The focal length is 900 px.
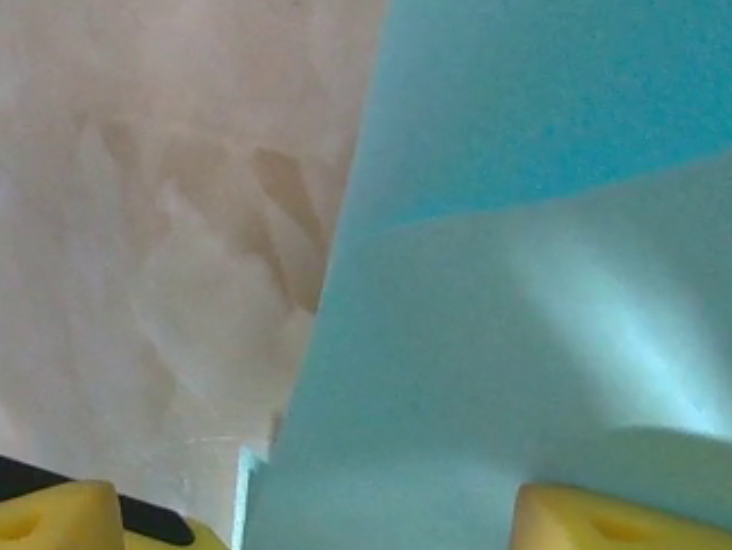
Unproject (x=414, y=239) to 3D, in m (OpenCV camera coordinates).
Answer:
(0.005, -0.004, 0.093)

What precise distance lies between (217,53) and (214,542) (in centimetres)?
7.1

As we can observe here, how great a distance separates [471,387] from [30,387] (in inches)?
4.59

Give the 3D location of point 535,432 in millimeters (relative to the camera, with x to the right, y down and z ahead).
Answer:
(17, 15, 91)

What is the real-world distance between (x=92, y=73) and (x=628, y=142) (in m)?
0.09

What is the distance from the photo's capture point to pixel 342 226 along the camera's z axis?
0.10m

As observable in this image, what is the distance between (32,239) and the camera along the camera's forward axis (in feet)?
0.54

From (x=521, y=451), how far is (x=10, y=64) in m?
0.11

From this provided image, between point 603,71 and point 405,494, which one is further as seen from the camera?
point 405,494

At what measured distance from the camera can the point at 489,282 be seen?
0.09 m

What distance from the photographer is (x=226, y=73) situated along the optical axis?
115 mm

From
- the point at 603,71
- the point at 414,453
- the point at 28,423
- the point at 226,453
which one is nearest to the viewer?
the point at 603,71

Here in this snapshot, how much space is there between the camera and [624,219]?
7.8 cm

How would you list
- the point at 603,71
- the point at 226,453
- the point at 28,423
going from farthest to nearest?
the point at 28,423, the point at 226,453, the point at 603,71

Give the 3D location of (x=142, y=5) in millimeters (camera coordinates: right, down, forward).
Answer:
(-32, -39, 124)

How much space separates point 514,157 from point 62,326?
107 millimetres

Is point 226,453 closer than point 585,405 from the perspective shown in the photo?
No

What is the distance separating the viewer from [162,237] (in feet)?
0.44

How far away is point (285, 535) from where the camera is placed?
0.350ft

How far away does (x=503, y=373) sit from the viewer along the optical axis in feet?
0.30

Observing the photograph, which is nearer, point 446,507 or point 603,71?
point 603,71

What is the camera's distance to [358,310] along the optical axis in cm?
9.8
